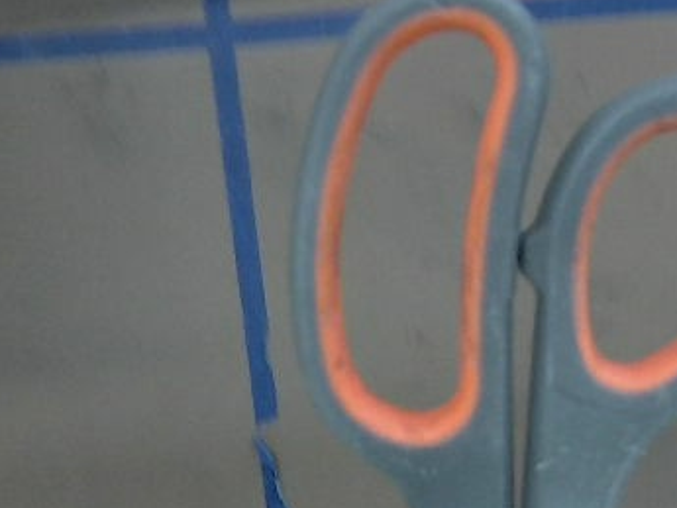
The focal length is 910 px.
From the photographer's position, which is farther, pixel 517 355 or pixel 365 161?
pixel 365 161

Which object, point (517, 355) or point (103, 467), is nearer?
point (517, 355)

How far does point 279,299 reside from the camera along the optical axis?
37.3 centimetres

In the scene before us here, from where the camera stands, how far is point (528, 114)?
133 mm

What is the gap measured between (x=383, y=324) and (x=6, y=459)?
0.16m

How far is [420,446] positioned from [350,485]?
259 mm

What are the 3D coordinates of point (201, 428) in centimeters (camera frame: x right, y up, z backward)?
(-5.6, -7.2, -38.2)

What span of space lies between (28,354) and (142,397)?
0.156ft

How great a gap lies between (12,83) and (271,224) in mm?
110

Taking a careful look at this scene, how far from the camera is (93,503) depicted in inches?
15.34

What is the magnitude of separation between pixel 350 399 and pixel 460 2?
0.13 m

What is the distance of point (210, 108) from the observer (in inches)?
14.21

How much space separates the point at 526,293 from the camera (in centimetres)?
30.2

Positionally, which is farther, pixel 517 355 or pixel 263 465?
pixel 263 465

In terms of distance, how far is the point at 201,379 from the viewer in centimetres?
37.9

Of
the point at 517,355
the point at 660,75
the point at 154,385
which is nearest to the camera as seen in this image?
the point at 517,355

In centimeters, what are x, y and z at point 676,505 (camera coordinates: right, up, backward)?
(14.6, -10.9, -37.9)

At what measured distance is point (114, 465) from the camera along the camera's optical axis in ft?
1.27

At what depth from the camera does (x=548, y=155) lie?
14.08 inches

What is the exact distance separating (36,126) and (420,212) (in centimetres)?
15.1

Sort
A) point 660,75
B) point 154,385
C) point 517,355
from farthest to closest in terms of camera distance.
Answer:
point 154,385 → point 660,75 → point 517,355

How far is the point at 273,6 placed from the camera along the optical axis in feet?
1.16

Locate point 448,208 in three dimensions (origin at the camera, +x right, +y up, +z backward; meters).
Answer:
(0.044, 0.018, -0.363)
